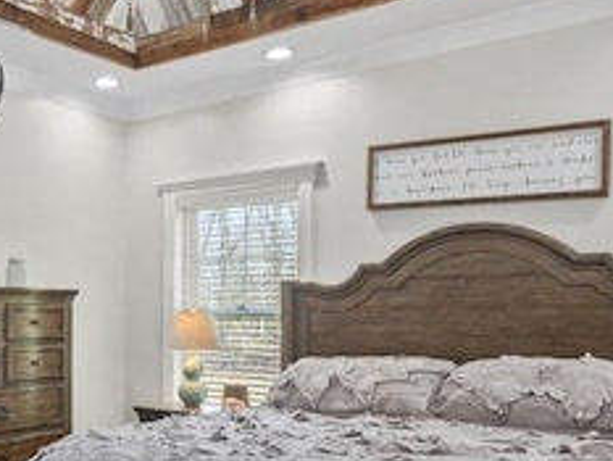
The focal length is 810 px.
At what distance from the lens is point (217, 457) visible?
2608 mm

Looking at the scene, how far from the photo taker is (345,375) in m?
4.04

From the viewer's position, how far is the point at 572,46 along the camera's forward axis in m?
4.38

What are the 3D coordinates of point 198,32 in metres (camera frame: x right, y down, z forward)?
(-0.62, -1.08, 4.60)

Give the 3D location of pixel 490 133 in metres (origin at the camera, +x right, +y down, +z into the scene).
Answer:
(0.87, -0.47, 4.48)

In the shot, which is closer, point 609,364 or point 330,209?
point 609,364

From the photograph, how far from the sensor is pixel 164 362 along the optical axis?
210 inches

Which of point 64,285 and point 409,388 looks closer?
point 409,388

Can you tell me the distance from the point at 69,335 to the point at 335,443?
81.5 inches

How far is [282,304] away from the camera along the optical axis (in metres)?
4.78

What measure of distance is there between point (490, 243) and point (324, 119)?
1.22 meters

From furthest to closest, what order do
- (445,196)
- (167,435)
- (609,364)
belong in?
(445,196)
(609,364)
(167,435)

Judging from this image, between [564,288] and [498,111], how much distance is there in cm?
95

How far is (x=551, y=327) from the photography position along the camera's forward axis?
4.19 meters

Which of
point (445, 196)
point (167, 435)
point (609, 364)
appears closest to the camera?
point (167, 435)

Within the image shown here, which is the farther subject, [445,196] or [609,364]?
[445,196]

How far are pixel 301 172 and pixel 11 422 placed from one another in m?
2.21

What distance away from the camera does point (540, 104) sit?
441 centimetres

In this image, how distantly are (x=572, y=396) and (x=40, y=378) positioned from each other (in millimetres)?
2591

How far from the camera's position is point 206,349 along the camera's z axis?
15.6ft

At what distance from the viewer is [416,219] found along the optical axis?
4609 millimetres

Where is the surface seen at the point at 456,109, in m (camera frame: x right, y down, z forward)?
(0.72, -0.61, 4.60)

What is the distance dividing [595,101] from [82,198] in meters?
2.95
